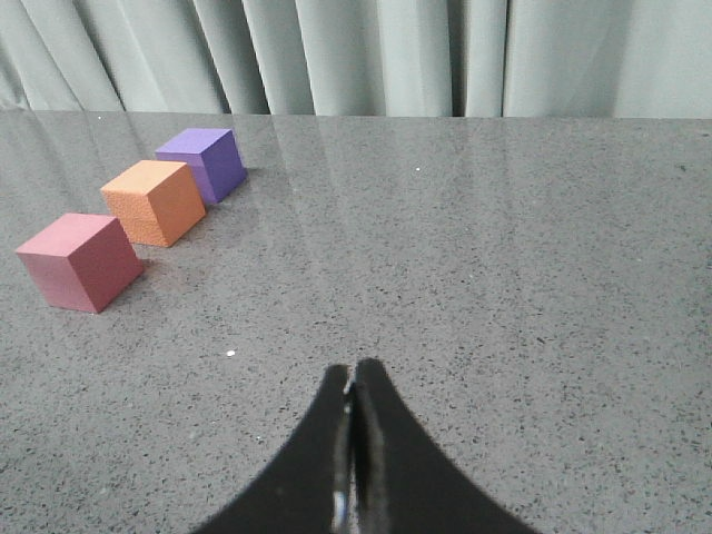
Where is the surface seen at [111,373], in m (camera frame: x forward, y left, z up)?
(0.396, 0.172, -0.085)

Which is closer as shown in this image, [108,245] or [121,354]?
[121,354]

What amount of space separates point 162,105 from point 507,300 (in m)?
0.714

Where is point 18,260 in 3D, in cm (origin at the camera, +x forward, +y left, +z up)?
(55.2, 33.3, -0.7)

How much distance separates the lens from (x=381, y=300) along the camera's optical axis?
1.355 ft

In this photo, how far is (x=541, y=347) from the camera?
1.149 feet

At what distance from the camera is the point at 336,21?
69.9 cm

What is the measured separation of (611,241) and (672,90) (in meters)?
0.265

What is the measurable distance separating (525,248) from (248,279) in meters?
0.228

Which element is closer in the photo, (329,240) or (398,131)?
(329,240)

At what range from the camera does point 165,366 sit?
39.2cm

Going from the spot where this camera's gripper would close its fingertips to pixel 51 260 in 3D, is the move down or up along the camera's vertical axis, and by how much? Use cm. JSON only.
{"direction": "up", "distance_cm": 2.7}

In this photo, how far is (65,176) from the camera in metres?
0.714

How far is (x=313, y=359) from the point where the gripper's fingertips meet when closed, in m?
0.261

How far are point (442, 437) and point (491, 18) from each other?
0.472 metres

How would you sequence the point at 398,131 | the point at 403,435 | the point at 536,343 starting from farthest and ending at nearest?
the point at 398,131 → the point at 536,343 → the point at 403,435

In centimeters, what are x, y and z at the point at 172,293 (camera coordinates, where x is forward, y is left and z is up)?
(46.4, 15.2, -3.3)

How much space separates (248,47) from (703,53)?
567 millimetres

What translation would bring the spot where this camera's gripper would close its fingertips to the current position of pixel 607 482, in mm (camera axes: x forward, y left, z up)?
(157, -123, -81)

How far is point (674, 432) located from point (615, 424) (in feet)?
0.092

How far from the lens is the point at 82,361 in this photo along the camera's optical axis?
0.411 meters

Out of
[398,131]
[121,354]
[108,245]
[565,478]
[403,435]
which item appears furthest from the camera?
[398,131]

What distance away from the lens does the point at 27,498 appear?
319 mm

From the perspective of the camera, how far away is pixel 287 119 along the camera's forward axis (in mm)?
755

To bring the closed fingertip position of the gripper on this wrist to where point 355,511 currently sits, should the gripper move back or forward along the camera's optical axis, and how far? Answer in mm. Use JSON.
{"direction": "back", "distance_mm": 25}

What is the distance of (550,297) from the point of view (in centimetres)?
38.7

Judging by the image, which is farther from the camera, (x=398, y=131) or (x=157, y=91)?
(x=157, y=91)
